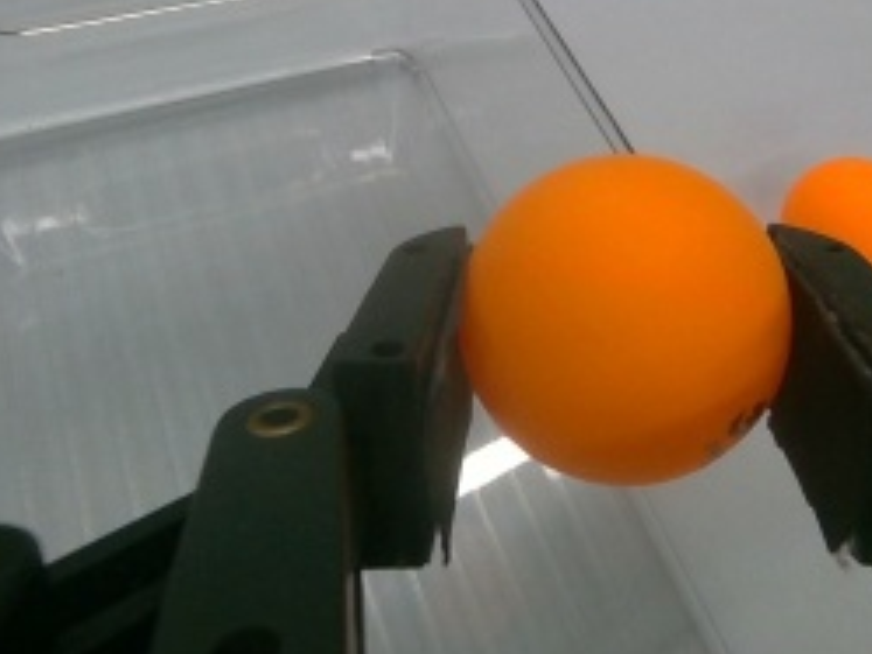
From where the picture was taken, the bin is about 23.3cm away.
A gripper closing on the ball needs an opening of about 3.3cm.
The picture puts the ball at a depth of 6.9cm.
